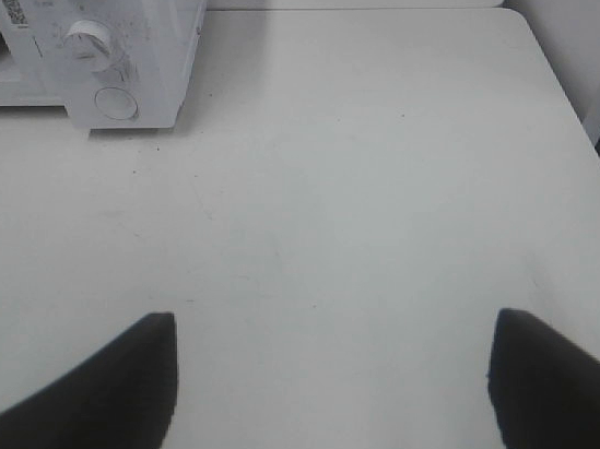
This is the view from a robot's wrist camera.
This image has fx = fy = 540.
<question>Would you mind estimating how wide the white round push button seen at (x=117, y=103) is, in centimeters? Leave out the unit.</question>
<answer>3.6</answer>
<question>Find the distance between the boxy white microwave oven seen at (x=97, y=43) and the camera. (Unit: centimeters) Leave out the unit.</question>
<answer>42.9</answer>
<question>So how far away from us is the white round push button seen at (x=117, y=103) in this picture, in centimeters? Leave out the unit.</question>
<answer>49.3</answer>
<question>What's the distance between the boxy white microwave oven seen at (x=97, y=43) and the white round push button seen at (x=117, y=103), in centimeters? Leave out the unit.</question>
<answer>7.3</answer>
